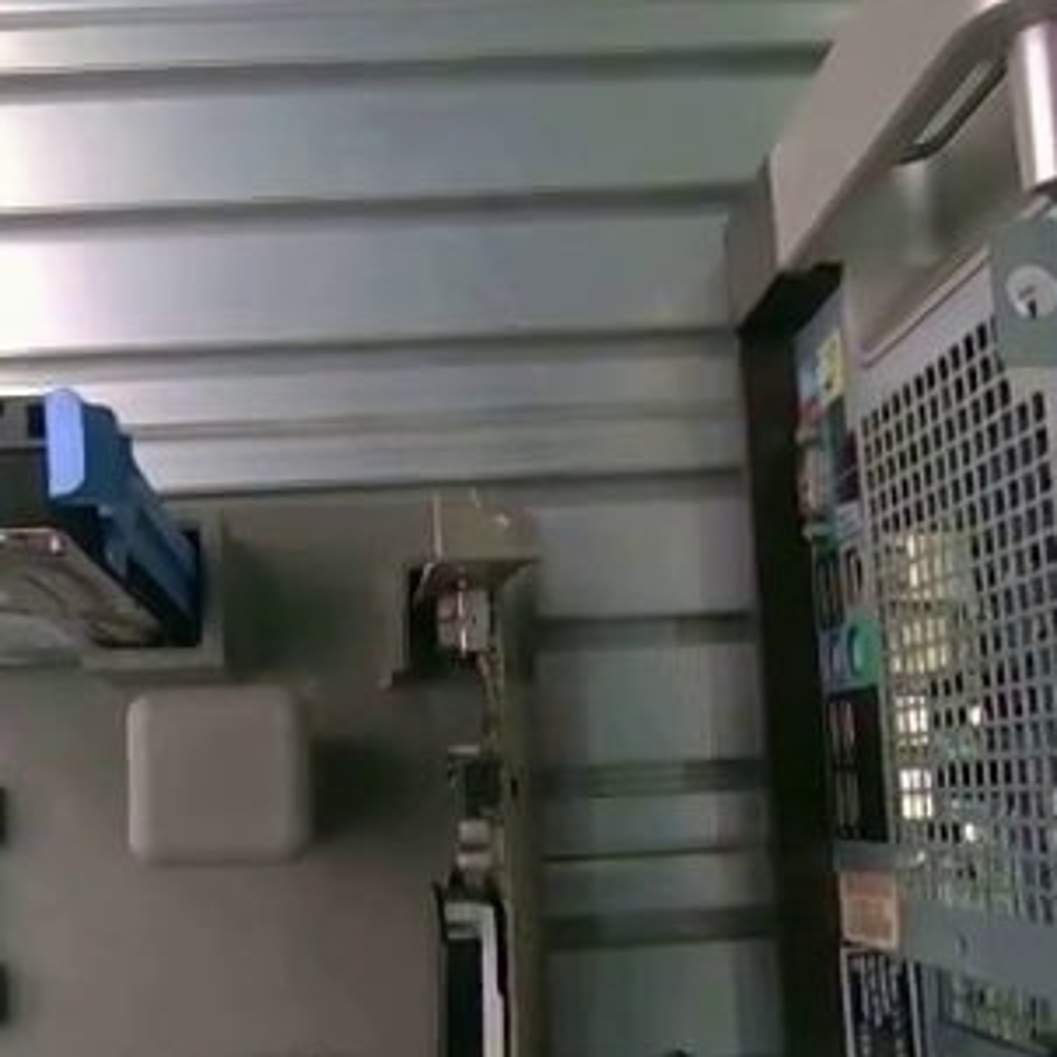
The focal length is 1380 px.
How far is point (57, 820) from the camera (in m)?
0.36
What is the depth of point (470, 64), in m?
0.39
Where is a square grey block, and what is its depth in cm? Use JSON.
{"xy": [215, 754], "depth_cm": 22.5}
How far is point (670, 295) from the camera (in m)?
0.38
